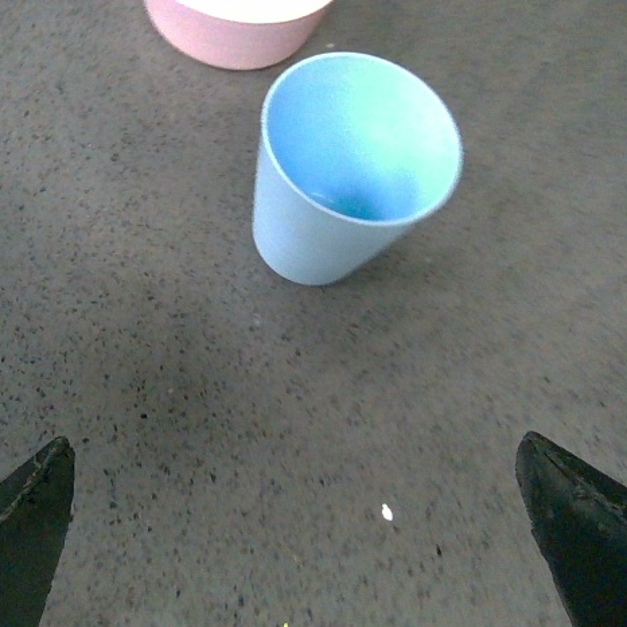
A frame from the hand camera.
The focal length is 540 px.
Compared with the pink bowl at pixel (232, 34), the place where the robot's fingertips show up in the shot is lower.
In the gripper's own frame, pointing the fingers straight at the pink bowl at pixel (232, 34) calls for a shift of 1.8 cm left and 6.4 cm up.
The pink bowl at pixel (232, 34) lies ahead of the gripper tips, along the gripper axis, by 23.3 cm.
